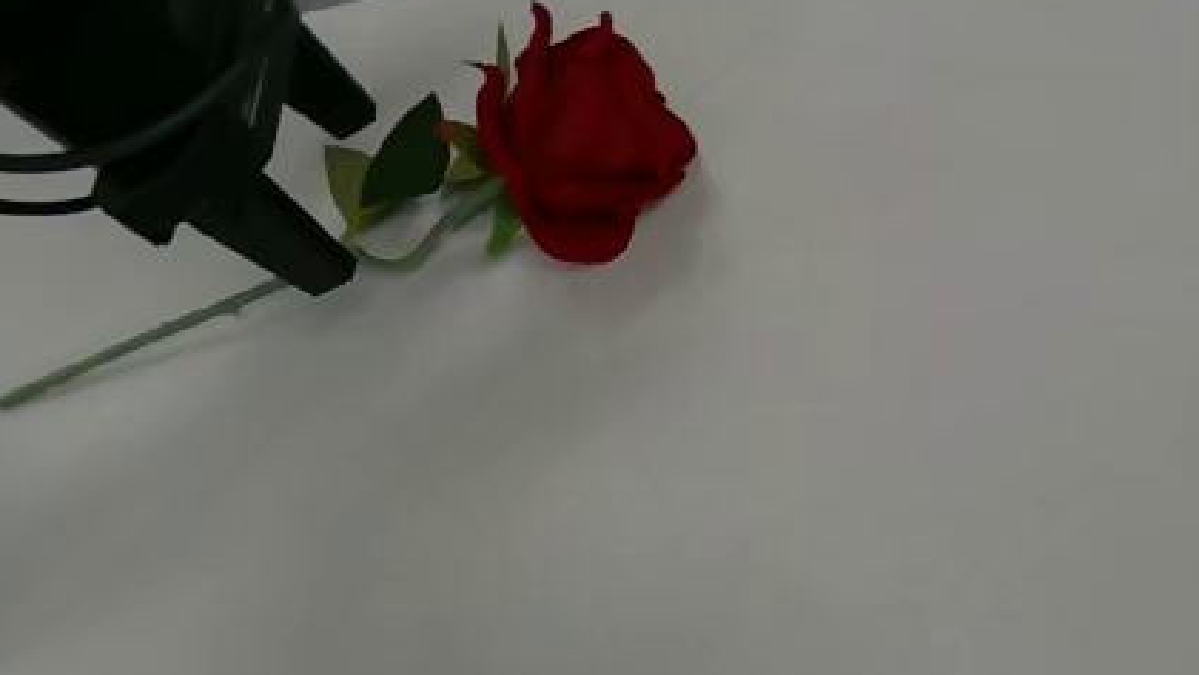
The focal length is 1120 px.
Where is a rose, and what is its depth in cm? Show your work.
Location: (585, 138)
Opposite edges: (524, 49), (634, 222)
Span in the image = √((634 − 524)² + (222 − 49)²) = 205 px
Actual span ≈ 7.4 cm
Distance = focal length × actual span ÷ span in the image = 1120 × 7.4 ÷ 205 = 40.4 cm
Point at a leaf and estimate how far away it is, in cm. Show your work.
Location: (414, 158)
Opposite edges: (380, 149), (448, 149)
Span in the image = 448 − 380 = 68 px
Actual span ≈ 2.7 cm
Distance = focal length × actual span ÷ span in the image = 1120 × 2.7 ÷ 68 = 44.5 cm
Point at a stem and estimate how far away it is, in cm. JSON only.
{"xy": [234, 303], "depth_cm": 48.7}
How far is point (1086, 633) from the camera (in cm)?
32.2
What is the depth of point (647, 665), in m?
0.366
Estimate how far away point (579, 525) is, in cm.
39.2
